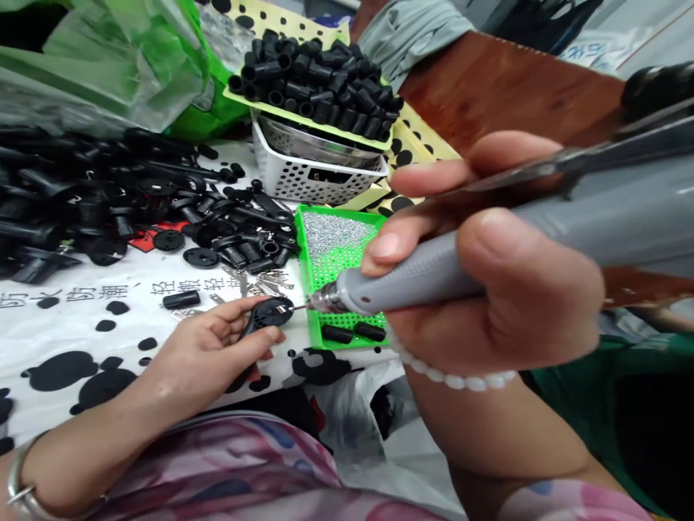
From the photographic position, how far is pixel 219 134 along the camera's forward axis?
373 mm

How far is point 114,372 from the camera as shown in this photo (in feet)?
0.472

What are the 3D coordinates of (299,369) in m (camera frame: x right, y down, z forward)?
(-0.047, 0.140, 0.214)

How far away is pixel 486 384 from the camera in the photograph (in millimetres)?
115

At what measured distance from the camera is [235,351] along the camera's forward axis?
0.470ft

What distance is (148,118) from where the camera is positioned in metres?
0.236

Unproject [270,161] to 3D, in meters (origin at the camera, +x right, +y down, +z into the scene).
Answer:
(-0.097, -0.166, 0.269)

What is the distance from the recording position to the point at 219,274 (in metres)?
0.232

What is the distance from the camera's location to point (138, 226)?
220 mm

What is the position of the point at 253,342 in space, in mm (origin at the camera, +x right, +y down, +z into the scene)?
(-68, 79, 154)

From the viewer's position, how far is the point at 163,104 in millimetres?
238

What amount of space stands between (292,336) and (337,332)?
48 millimetres

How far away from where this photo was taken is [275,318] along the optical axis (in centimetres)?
18.9
